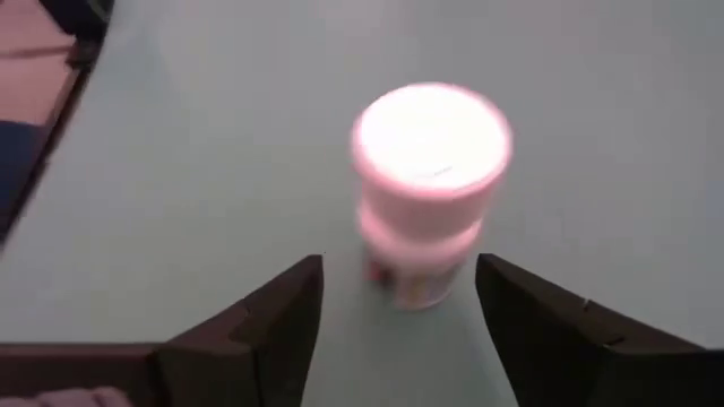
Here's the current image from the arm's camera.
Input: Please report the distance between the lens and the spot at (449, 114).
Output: About 9 cm from the camera.
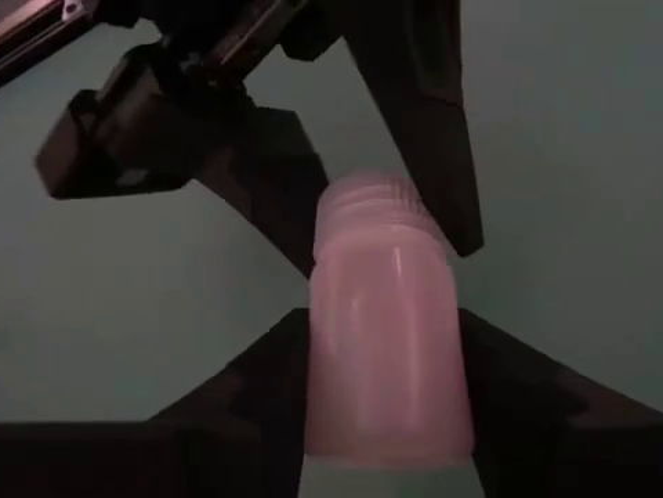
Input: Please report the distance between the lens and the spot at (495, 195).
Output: About 16 cm from the camera.
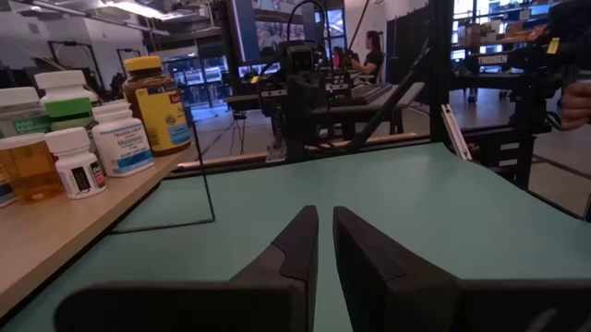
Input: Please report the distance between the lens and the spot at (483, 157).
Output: About 76 cm from the camera.
